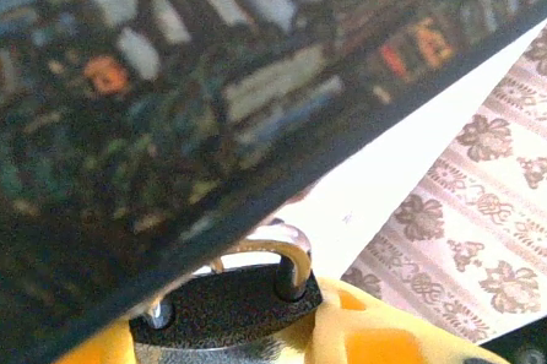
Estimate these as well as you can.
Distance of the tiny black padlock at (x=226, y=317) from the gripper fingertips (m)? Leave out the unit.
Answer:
0.012
